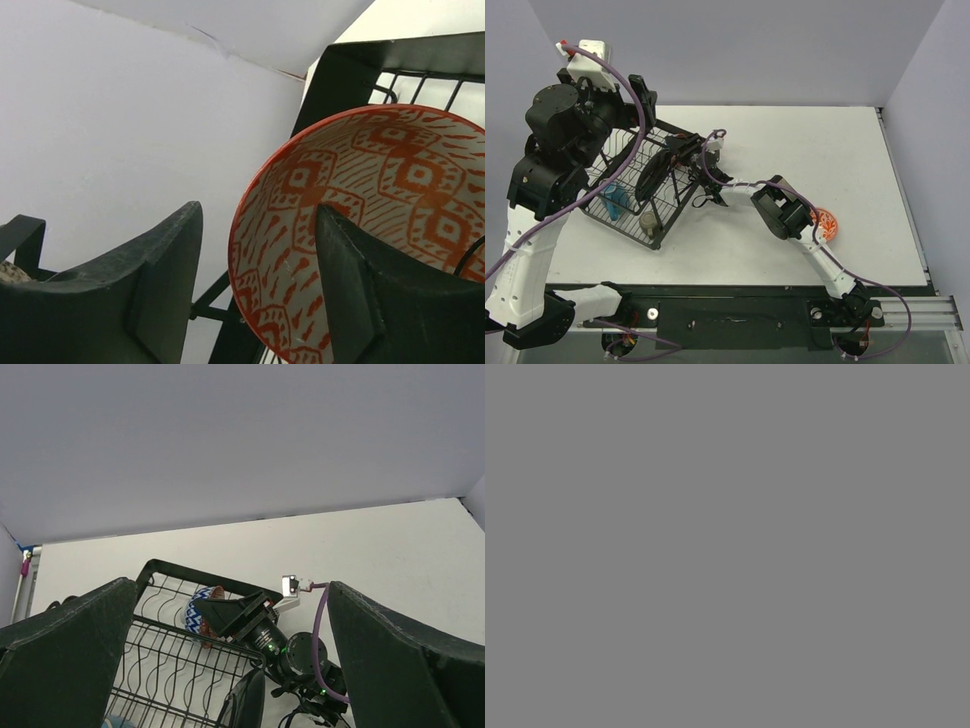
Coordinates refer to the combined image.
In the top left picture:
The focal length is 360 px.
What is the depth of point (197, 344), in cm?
49.8
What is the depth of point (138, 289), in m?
0.075
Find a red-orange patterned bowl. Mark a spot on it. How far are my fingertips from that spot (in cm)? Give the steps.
Where the fingertips would meet: pixel (257, 209), depth ~ 14.9 cm
Red-orange patterned bowl: pixel (380, 182), depth ~ 15.1 cm
Forward = object depth - fingertip depth = 15.1 - 14.9 = 0.2 cm
Right of the fingertips ~ 5.2 cm
Down from the fingertips ~ -1.1 cm
Distance = sqrt(forward**2 + right**2 + down**2) = sqrt(0.2**2 + 5.2**2 + (-1.1)**2) = 5.3 cm
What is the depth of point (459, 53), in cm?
15.3
